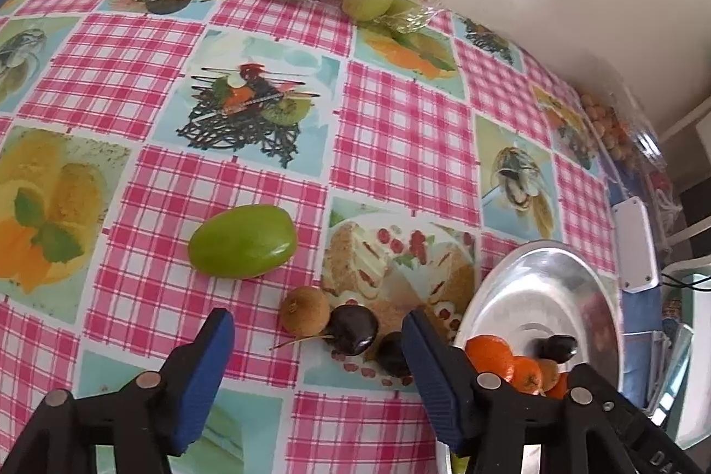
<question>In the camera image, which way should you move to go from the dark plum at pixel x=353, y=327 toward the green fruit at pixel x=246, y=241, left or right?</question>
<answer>left</answer>
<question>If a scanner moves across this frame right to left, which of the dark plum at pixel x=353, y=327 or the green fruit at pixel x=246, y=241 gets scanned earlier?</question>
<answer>the dark plum</answer>
